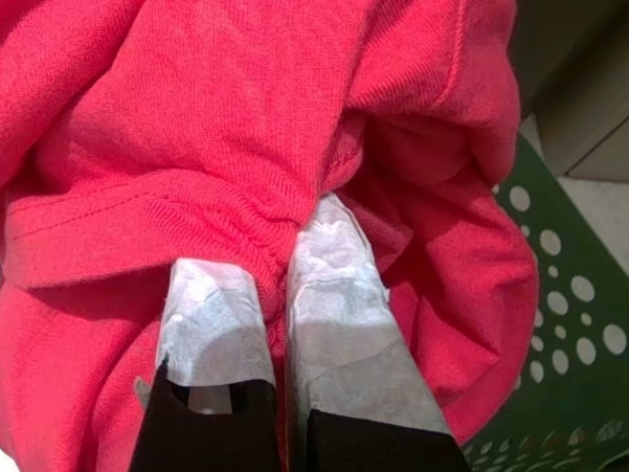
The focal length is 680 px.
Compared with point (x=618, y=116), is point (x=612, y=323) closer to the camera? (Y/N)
Y

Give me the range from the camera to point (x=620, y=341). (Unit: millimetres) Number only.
508

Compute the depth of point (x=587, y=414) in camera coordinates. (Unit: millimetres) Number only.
518

